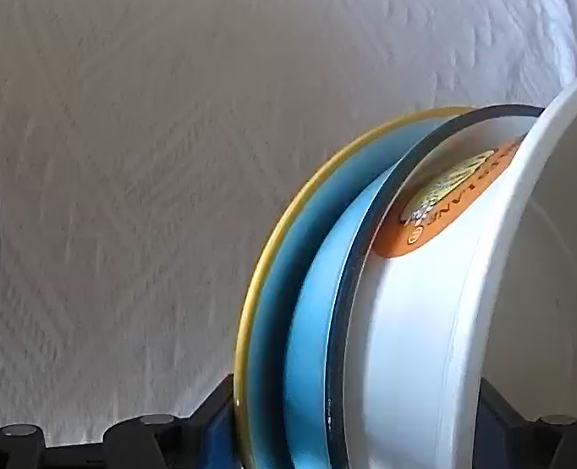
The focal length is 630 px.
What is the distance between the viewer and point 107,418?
17.5cm

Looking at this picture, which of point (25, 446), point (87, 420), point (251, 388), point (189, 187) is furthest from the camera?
point (189, 187)

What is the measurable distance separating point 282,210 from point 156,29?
7.6 cm

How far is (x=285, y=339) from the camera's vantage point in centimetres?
12.7

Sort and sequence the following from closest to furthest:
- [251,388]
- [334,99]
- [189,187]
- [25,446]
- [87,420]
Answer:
[25,446]
[251,388]
[87,420]
[189,187]
[334,99]

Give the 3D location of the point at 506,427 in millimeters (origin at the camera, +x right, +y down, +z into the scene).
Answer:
(35, 32, 97)

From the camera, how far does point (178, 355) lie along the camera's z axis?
18.8 centimetres

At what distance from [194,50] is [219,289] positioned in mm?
82

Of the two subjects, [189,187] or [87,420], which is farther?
[189,187]

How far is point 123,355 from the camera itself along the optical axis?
0.181 meters

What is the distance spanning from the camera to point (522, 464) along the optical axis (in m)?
0.091

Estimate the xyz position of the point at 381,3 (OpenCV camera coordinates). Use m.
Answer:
(0.037, -0.096, 0.248)

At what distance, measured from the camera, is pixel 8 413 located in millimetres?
163

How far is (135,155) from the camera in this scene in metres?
0.195

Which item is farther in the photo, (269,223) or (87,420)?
(269,223)

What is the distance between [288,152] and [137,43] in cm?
6.4

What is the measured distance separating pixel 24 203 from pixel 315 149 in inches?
3.98

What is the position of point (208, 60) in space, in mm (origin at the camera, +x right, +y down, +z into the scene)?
(-28, -60, 212)

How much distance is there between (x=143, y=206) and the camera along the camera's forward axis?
0.193 m

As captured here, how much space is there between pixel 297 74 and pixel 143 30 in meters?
0.058

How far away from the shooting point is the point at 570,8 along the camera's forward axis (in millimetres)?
301

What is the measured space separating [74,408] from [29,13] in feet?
0.413
